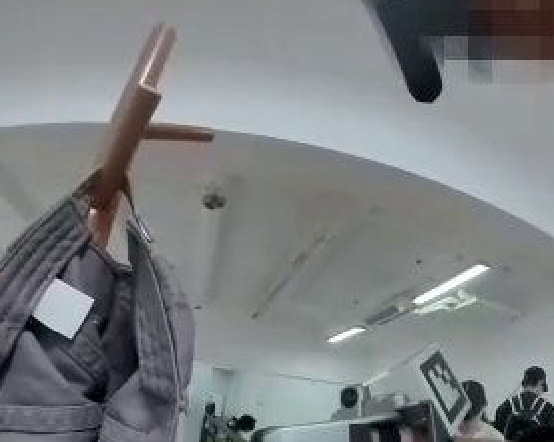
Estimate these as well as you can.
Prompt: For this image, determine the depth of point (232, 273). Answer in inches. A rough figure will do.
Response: About 198 in

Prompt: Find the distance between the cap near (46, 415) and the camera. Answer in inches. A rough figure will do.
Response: About 4 in

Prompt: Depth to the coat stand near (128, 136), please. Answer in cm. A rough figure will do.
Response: About 19 cm

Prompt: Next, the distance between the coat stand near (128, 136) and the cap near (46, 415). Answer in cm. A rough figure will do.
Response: About 18 cm

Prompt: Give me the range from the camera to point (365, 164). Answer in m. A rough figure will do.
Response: About 1.24 m

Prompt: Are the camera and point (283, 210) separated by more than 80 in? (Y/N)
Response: Y

